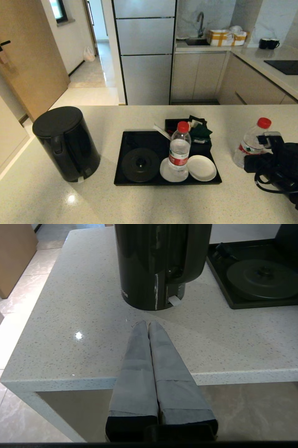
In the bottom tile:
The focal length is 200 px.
Pixel (x=113, y=301) is further than the kettle at (x=161, y=264) by how much, in cm? 11.1 cm
Pixel (x=276, y=398) is further than pixel (x=157, y=298) by how much, in cm? 75.4 cm
Pixel (x=65, y=266) is further than pixel (x=120, y=304) by how much, in cm? 11.0 cm
Find the depth of pixel (x=115, y=339). (Unit: cm) 36.2 cm
If I'm looking through this camera, how far away is pixel (x=265, y=328), in cm? 37.8 cm
